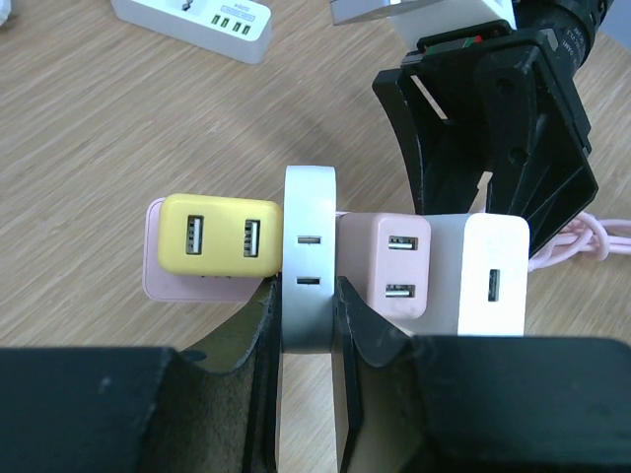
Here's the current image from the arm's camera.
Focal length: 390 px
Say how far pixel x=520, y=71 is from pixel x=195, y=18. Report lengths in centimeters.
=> 32.5 centimeters
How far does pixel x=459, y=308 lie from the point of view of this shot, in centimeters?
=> 13.6 centimeters
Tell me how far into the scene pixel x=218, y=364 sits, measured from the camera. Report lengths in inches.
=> 2.7 inches
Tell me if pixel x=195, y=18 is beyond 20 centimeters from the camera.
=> Yes
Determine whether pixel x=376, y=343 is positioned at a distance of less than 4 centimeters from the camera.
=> No
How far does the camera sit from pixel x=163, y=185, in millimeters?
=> 342 millimeters
